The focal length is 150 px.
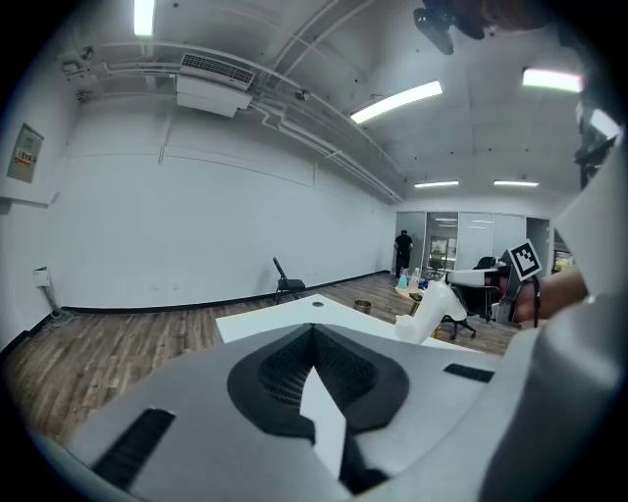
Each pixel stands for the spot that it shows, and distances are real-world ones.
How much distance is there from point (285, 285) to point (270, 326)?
1639mm

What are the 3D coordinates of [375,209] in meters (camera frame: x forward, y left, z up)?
(4.724, -2.067, 1.425)

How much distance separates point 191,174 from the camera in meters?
1.615

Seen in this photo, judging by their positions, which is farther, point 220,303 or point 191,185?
point 220,303

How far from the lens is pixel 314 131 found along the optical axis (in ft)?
8.289

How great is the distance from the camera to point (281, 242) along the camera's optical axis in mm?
2678

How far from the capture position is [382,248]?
17.421ft

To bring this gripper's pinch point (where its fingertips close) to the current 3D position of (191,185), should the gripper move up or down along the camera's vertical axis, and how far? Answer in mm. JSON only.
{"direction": "up", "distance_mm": 979}

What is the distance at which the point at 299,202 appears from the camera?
284.5cm

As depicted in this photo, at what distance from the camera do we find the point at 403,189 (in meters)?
5.072

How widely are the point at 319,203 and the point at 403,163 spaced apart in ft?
11.101

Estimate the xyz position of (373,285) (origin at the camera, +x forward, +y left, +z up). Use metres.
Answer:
(3.852, -1.617, -0.948)

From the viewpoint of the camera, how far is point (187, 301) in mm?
1752

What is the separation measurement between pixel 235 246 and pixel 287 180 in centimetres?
153.0

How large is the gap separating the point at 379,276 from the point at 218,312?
4673 millimetres

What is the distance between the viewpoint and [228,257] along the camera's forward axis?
83.04 inches

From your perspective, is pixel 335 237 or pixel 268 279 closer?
pixel 268 279

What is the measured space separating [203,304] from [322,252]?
250.5 cm

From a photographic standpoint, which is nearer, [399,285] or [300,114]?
[399,285]

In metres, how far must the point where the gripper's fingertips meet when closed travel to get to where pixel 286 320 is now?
0.582

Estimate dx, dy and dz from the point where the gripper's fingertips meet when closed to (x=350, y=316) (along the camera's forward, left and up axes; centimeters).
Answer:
(58.2, -17.3, -27.0)

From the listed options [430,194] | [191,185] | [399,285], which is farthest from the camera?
[430,194]

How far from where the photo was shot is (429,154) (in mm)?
3140

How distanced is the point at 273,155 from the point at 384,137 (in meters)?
2.848

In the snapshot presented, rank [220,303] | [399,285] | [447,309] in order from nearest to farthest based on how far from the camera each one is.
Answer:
[447,309], [399,285], [220,303]

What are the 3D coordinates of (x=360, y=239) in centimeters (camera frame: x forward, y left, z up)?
(430.3, -138.0, 34.5)

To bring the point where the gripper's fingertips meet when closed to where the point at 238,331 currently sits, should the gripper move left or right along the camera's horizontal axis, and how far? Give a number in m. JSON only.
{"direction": "left", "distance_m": 0.291}
